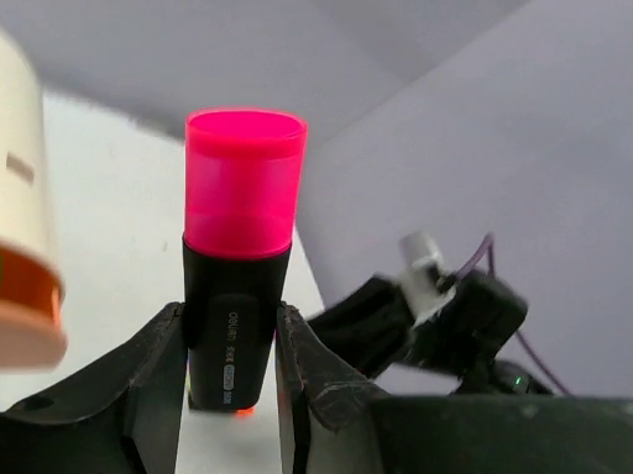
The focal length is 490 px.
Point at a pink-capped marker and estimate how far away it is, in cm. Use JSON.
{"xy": [246, 151], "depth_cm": 10.1}
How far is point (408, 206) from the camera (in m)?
0.934
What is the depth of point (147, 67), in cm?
72.4
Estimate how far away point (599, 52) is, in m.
0.754
